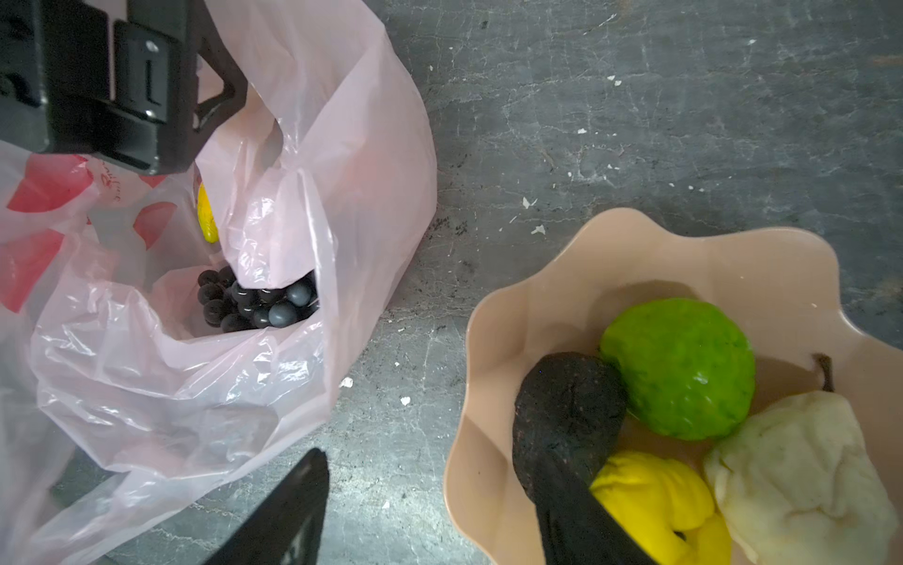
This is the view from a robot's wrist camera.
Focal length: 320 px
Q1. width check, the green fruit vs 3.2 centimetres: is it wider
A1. Yes.

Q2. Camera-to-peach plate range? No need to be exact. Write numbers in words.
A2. Eighteen centimetres.

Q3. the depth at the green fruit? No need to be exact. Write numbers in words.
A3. Seventeen centimetres.

